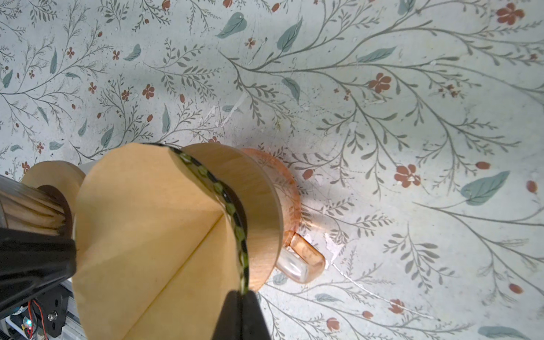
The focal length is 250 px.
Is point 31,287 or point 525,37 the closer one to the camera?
point 31,287

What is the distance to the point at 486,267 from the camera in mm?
211

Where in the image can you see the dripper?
(247, 196)

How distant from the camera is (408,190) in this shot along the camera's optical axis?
0.723 ft

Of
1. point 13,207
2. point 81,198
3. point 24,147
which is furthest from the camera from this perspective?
point 24,147

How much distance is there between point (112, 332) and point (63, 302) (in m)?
0.322

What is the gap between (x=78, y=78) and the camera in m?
0.301

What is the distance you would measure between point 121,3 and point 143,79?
0.313ft

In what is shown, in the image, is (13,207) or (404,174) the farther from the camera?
(404,174)

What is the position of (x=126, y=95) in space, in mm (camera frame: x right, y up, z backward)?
(-182, 86, -284)

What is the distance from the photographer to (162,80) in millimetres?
270

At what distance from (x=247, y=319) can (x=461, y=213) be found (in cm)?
20.5

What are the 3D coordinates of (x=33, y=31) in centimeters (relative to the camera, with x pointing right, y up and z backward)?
(-35.2, 19.2, -31.8)

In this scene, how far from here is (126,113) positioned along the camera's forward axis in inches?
11.25

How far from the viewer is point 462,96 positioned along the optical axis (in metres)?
0.208

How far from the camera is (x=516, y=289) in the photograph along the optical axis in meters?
0.208

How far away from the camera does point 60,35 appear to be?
0.305m

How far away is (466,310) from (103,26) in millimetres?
462
